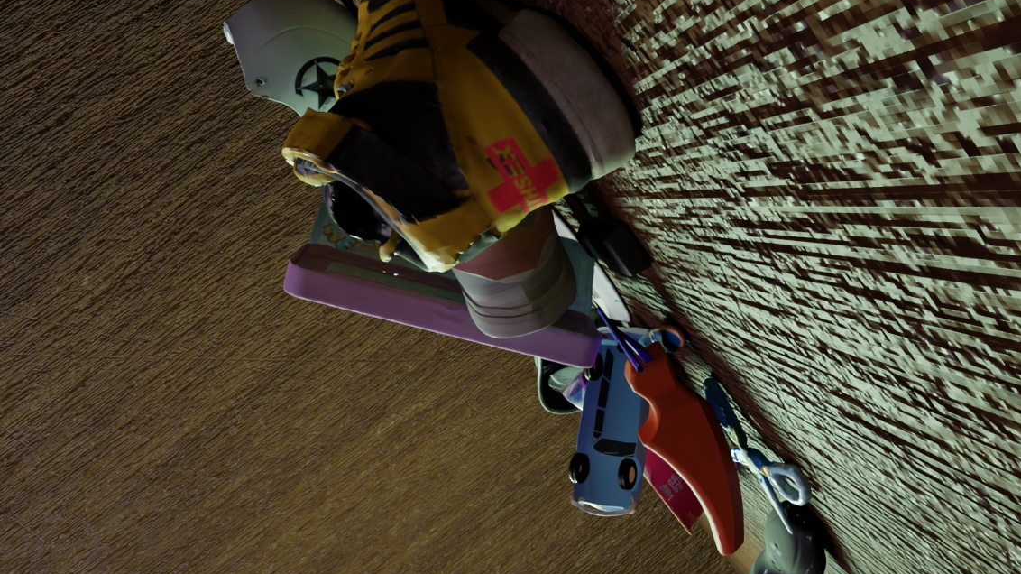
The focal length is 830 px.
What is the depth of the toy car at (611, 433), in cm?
68.4
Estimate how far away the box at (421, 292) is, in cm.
59.5
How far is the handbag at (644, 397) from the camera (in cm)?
78.0
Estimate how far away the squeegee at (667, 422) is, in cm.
57.2
